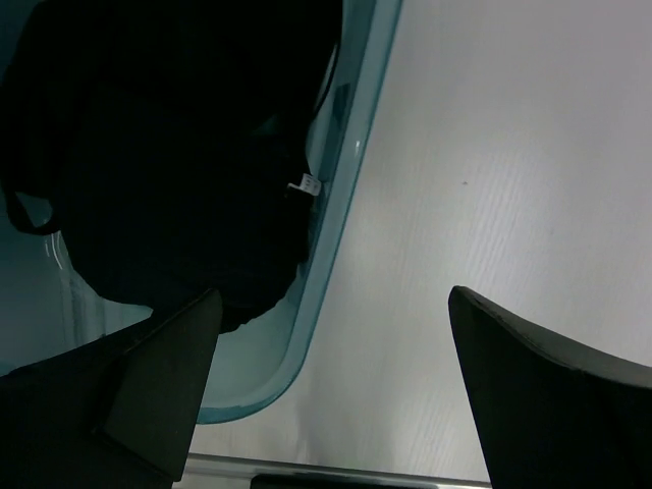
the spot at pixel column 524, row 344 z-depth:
9.0 centimetres
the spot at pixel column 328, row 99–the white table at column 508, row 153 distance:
14.4 centimetres
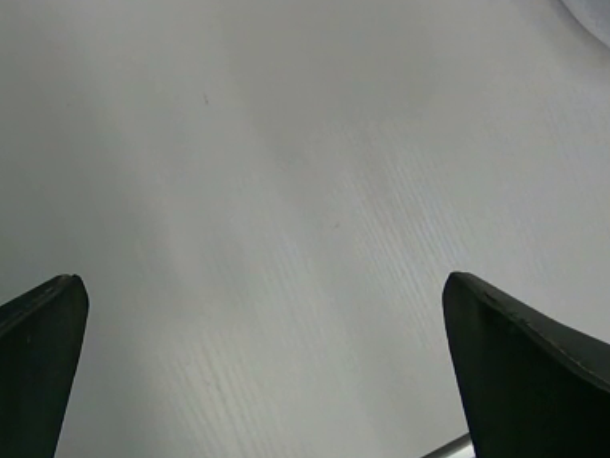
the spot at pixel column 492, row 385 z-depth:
12.3 centimetres
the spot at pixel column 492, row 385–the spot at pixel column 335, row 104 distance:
31.6 centimetres
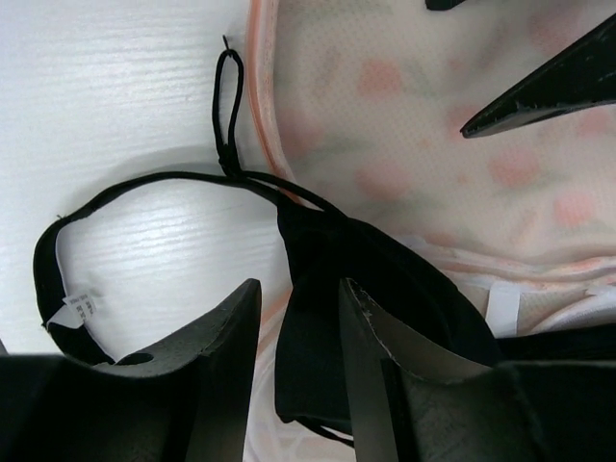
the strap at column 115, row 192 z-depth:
17.1 centimetres
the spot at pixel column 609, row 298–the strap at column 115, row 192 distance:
27.8 centimetres
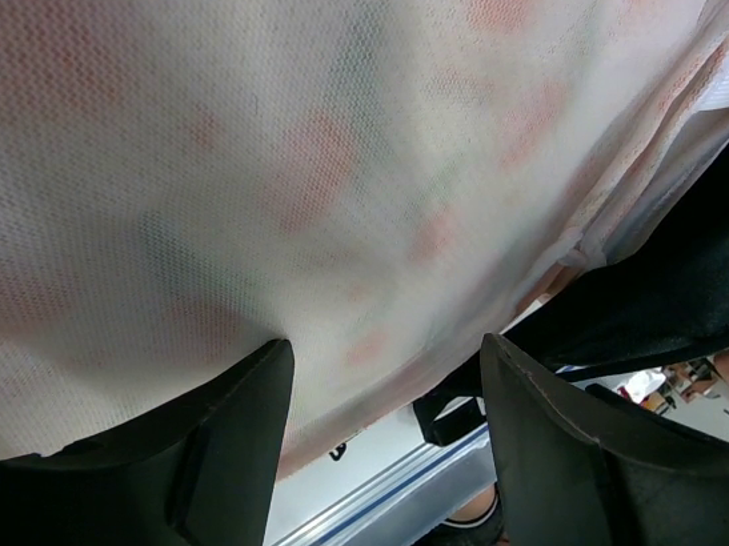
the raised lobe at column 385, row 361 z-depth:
19.5 centimetres
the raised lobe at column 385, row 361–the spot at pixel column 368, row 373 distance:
0.8 centimetres
